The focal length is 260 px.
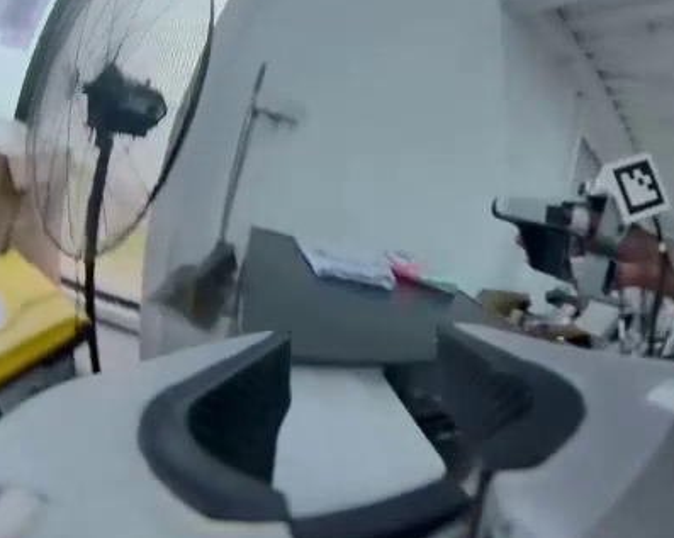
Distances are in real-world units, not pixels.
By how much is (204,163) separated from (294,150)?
323 millimetres

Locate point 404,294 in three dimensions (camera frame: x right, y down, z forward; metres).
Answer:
(0.148, 0.059, 0.562)

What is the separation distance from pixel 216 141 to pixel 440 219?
41.03 inches

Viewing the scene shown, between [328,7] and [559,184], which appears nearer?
[328,7]

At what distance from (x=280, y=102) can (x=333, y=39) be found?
323 mm

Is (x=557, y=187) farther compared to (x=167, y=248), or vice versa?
(x=557, y=187)

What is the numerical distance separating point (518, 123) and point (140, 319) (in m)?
2.08

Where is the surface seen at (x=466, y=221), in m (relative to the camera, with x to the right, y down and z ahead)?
(0.685, -0.231, 1.247)

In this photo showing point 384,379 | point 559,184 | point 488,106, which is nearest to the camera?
point 384,379

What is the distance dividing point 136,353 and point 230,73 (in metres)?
1.19

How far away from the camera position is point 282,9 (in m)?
0.60

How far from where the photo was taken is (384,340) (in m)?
0.38

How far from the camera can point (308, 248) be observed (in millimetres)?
607

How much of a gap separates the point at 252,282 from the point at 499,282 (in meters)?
1.69

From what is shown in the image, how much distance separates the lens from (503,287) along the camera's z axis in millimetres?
1603

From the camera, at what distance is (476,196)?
1.20 meters

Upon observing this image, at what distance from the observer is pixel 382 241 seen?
1133 millimetres

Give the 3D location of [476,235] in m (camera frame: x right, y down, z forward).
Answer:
(0.778, -0.165, 1.313)

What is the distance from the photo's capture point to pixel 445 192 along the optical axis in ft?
3.71

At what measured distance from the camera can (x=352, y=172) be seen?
95.3cm

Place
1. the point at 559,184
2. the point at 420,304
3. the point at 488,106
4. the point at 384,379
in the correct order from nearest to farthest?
the point at 384,379, the point at 420,304, the point at 488,106, the point at 559,184

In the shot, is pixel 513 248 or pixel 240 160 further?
pixel 513 248

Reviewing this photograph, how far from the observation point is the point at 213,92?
0.68 metres
